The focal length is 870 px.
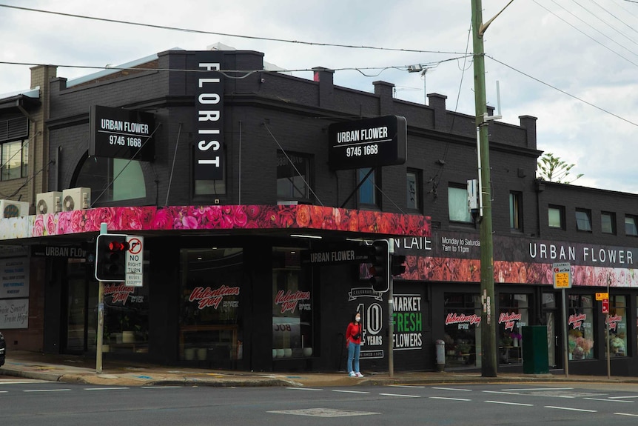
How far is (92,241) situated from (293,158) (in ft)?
19.9

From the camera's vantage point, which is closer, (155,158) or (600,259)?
(155,158)

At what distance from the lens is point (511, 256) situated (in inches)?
1233

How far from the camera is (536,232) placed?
32.9 meters

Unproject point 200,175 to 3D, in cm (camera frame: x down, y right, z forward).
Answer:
(-99, -311, 2292)

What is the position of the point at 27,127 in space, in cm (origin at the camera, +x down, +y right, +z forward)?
(-270, -917, 2733)

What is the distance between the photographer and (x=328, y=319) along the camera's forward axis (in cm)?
2556

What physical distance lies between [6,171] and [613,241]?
2438 cm

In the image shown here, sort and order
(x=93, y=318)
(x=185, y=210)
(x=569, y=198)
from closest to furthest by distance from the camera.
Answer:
(x=185, y=210), (x=93, y=318), (x=569, y=198)

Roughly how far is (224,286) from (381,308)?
5.47m

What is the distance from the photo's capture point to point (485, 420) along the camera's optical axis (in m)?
13.0

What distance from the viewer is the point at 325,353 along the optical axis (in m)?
25.4

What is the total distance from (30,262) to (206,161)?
8377mm

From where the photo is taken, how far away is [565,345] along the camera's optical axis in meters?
27.1

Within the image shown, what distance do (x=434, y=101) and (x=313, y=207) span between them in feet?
31.2

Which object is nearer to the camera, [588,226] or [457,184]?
[457,184]

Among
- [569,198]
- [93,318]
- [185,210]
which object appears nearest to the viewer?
[185,210]

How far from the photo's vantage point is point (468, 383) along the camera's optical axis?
23.3 meters

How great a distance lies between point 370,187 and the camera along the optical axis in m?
27.0

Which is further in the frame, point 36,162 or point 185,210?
point 36,162

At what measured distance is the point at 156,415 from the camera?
41.4ft

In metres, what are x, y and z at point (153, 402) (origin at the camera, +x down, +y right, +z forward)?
(3.20, -2.80, 14.71)

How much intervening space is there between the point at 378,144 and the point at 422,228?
2690 mm
